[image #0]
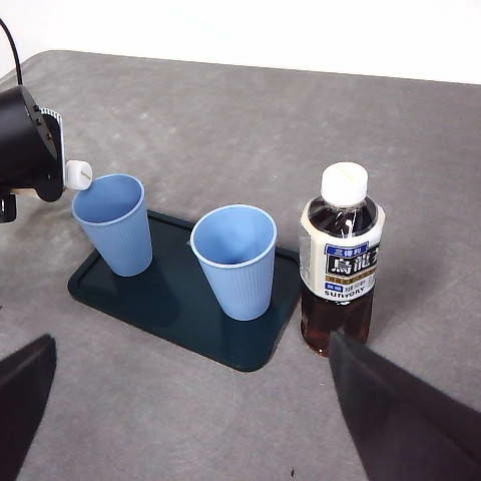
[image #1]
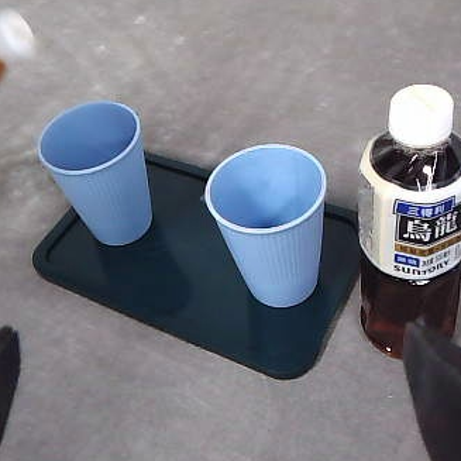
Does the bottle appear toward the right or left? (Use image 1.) right
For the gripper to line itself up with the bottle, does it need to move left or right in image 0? right
